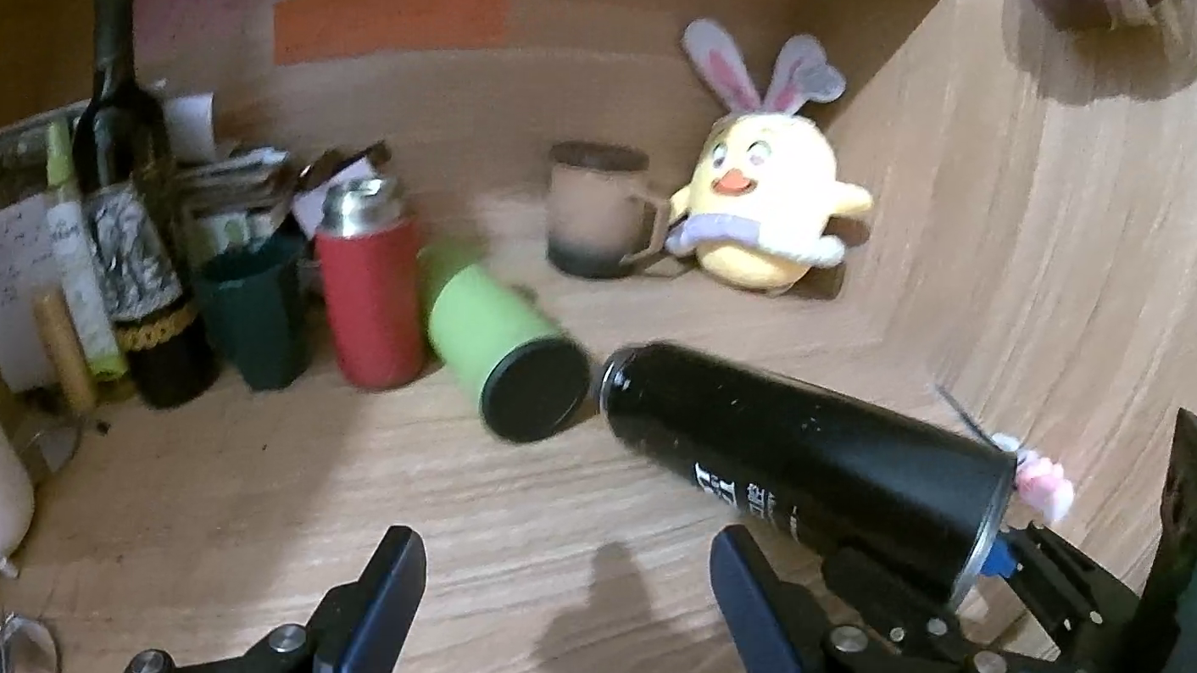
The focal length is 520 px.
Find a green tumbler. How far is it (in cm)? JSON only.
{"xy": [525, 372], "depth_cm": 26.4}
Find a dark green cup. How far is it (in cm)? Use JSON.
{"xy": [247, 292], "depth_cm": 26.0}
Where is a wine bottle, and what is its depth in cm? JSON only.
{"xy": [134, 292], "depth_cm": 23.4}
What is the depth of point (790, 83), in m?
0.416
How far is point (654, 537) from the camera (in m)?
0.244
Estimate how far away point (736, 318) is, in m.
0.440
